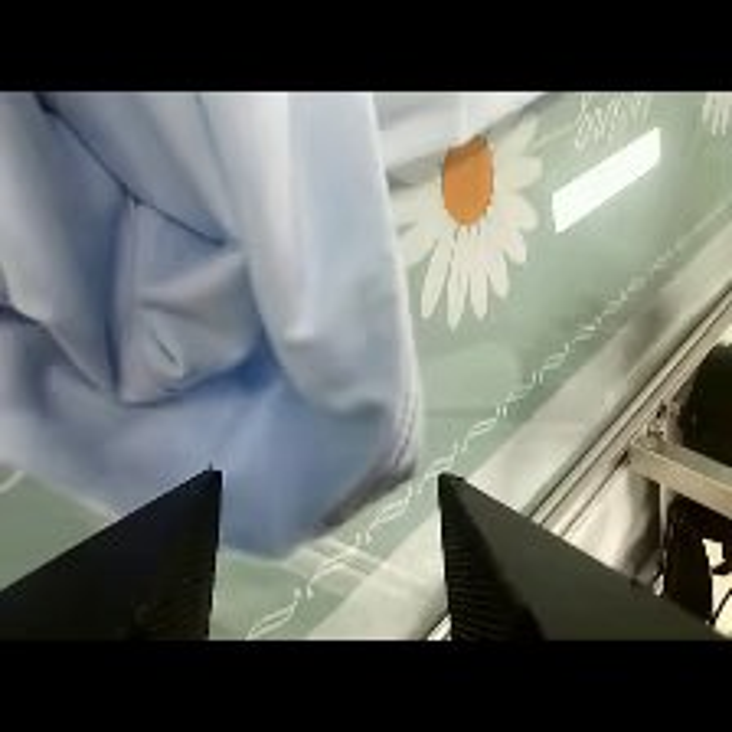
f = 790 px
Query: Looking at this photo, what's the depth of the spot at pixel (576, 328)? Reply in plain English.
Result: Relative to the camera, the spot at pixel (576, 328) sits at a depth of 16 inches.
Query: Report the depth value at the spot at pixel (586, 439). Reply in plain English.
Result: The depth at the spot at pixel (586, 439) is 17 inches.
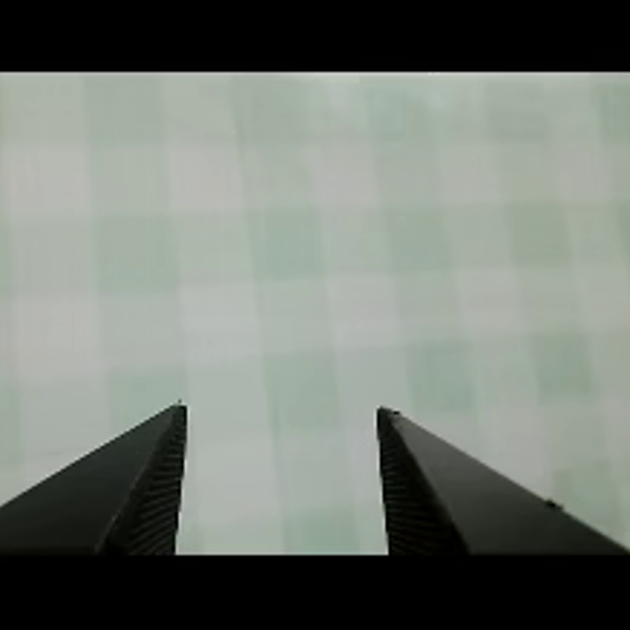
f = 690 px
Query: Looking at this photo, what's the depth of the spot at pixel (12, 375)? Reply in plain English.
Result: Relative to the camera, the spot at pixel (12, 375) sits at a depth of 12 inches.
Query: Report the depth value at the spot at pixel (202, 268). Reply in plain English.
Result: The depth at the spot at pixel (202, 268) is 13 inches.
